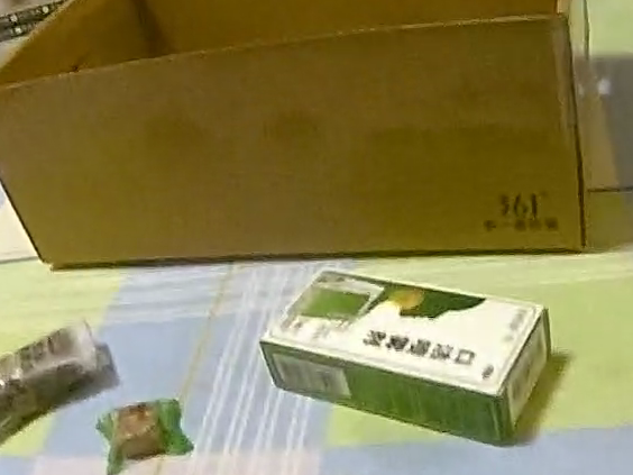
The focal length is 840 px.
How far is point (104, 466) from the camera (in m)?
0.368
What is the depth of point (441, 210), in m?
0.419
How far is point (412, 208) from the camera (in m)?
0.421
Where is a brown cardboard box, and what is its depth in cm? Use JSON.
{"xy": [328, 88], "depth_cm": 37.9}
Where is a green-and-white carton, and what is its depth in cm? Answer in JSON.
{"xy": [447, 361], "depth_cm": 33.6}
